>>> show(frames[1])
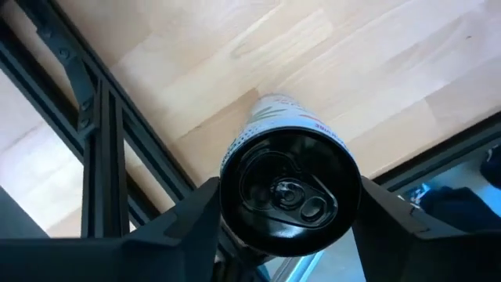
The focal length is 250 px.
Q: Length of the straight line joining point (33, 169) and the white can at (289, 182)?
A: about 0.325 m
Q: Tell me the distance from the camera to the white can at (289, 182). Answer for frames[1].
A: about 0.093 m
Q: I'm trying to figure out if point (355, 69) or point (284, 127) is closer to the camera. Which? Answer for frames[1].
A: point (284, 127)
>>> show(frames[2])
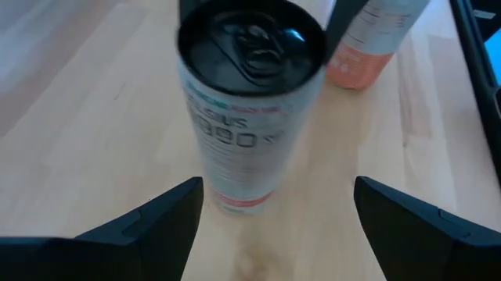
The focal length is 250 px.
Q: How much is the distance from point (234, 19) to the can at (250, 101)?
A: about 0.038 m
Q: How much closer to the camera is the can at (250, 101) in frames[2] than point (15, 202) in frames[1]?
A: 0.213 m
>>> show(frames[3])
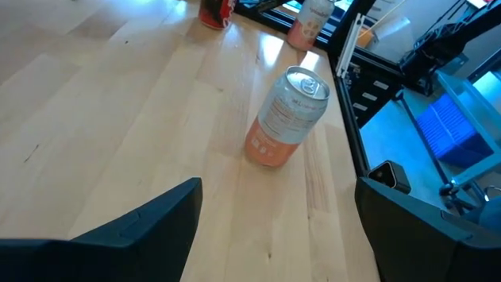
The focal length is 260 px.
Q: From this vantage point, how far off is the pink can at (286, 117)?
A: about 0.273 m
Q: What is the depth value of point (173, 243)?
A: about 0.079 m
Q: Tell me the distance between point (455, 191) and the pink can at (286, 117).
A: about 2.233 m
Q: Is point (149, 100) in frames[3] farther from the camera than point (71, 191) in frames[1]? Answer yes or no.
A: yes
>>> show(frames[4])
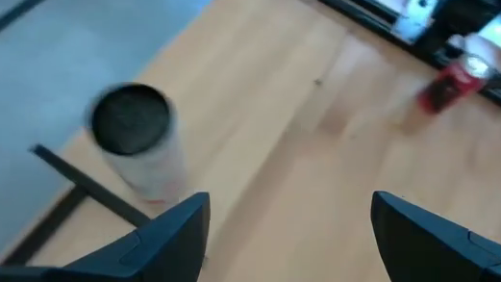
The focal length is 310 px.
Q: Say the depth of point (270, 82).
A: about 0.421 m
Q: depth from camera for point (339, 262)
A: about 0.477 m
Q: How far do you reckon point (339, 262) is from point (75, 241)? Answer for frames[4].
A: about 0.365 m
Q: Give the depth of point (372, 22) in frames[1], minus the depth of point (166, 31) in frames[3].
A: -0.246 m
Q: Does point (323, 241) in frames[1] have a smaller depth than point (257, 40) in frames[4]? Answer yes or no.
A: yes
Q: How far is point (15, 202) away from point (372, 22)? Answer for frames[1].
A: about 0.436 m
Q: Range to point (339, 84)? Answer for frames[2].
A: about 0.281 m
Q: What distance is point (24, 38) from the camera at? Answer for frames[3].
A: about 0.333 m
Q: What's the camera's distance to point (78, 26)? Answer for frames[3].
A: about 0.384 m
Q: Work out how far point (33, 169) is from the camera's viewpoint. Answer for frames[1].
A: about 0.284 m
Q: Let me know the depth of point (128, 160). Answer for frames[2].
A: about 0.230 m
